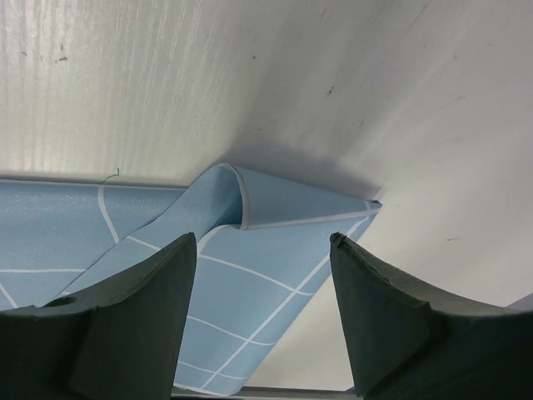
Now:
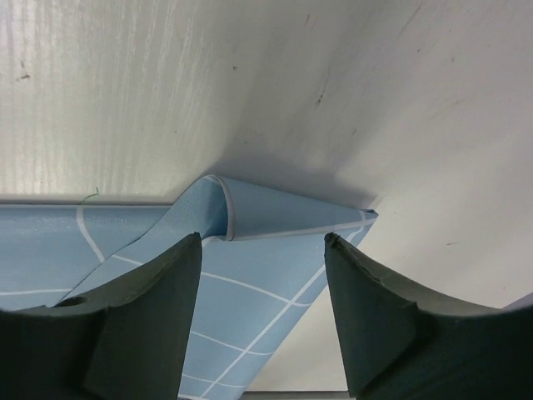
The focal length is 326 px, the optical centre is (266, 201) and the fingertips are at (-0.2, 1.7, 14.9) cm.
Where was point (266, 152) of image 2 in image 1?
[278, 139]
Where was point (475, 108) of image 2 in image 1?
[476, 105]
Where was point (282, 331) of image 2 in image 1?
[286, 320]
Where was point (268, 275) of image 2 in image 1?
[275, 263]
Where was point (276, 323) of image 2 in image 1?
[280, 312]
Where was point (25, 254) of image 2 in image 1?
[46, 231]
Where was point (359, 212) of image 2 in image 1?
[364, 203]
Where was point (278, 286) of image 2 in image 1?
[284, 274]
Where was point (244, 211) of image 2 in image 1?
[257, 200]
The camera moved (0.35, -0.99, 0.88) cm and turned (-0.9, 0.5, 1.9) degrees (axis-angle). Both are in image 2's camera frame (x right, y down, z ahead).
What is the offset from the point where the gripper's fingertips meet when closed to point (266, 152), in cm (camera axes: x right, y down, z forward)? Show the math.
Same point in image 1: (278, 139)
Lens distortion: small
Corrected for the turn = (278, 139) rotated by (0.9, -0.5, -1.9) degrees = (273, 133)
Disparity in y = 133 − 152 = -19 px
Pixels from centre = 133 − 201 = -68 px
Depth = (focal length × move down − pixels from centre × move ahead) / disparity = (326 × (-0.99) − (-68) × 0.88) / (-19) = (-322.74 − (-59.84)) / (-19) = -262.9 / (-19) = 13.8 cm
Right of the camera = (x − centre x) × depth / focal length = (266 − 266) × 13.8 / 326 = 0.0 cm
Down from the camera = (y − centre y) × depth / focal length = (152 − 201) × 13.8 / 326 = -2.1 cm
From the fingertips = (right, down, depth) − fingertips = (0.0, -2.1, 13.8) − (-0.2, 1.7, 14.9) = (0.2, -3.8, -1.1) cm
Between the fingers? no
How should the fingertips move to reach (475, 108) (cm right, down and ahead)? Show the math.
Same point in image 1: (476, 105)
Lens distortion: small, but there's too little parallax to triangulate reliably
Depth by eye ≈ 14.0 cm
Right of the camera = (x − centre x) × depth / focal length = (475 − 266) × 14.0 / 326 = 9.0 cm
Down from the camera = (y − centre y) × depth / focal length = (108 − 201) × 14.0 / 326 = -4.0 cm
From the fingertips = (right, down, depth) − fingertips = (9.0, -4.0, 14.0) − (-0.2, 1.7, 14.9) = (9.2, -5.7, -0.9) cm
Between the fingers? no
